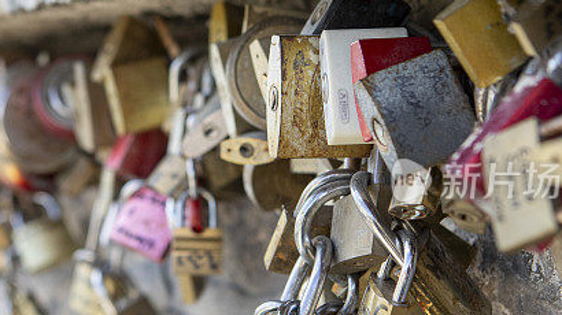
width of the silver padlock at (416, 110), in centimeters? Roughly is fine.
Around 5 cm.
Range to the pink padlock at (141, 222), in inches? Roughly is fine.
Around 26 in.
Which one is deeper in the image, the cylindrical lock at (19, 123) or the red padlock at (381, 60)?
The cylindrical lock.
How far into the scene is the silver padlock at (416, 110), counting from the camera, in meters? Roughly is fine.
Around 0.48 m.
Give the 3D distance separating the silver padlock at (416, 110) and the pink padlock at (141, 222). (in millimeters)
Around 214 mm.
